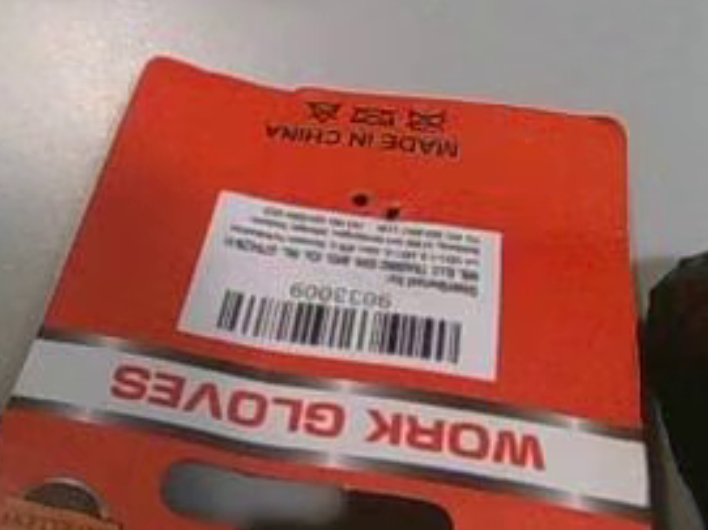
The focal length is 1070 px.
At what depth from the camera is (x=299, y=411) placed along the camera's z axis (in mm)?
90

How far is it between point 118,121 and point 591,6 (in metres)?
0.056

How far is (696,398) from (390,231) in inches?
1.23

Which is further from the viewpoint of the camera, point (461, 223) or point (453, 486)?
point (461, 223)

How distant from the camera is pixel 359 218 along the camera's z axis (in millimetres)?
108

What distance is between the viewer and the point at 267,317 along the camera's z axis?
0.098 m

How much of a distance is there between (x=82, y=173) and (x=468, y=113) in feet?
0.145

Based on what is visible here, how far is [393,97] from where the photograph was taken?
12.1 centimetres

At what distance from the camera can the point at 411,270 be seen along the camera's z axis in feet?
0.335

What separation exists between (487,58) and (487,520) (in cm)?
5.9

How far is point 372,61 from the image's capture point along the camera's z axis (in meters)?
0.124

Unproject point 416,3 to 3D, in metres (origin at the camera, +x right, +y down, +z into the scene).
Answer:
(0.007, -0.031, 0.127)

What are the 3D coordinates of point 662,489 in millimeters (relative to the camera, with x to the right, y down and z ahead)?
(27, 20, 101)

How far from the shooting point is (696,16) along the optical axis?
0.412ft

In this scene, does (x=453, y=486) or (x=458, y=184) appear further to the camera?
(x=458, y=184)

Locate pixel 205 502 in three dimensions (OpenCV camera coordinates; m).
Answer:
(-0.012, 0.019, 0.083)

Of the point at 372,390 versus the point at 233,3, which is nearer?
the point at 372,390

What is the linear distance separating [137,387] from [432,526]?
27 millimetres

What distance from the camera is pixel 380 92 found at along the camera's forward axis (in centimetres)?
12.3

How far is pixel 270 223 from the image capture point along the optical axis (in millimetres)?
107

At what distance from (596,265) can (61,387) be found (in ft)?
0.166
